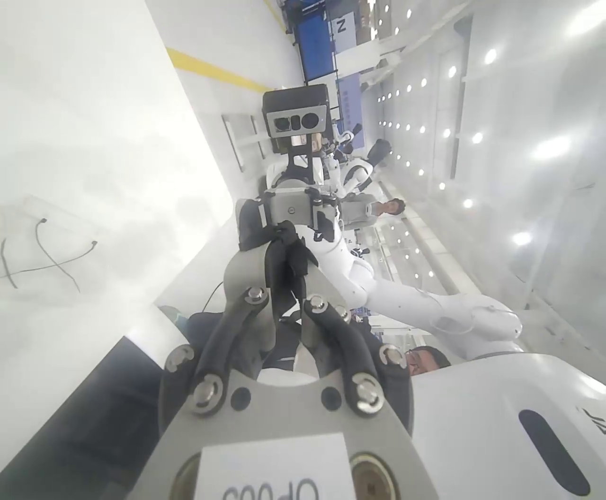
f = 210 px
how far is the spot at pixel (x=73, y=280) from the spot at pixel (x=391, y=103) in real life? 7.74 metres
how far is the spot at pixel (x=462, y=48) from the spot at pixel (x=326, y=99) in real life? 6.41 metres
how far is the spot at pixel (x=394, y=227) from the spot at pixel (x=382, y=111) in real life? 3.35 metres
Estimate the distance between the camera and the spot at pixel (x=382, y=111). 6.10 metres
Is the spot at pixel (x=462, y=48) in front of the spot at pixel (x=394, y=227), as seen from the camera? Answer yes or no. Yes
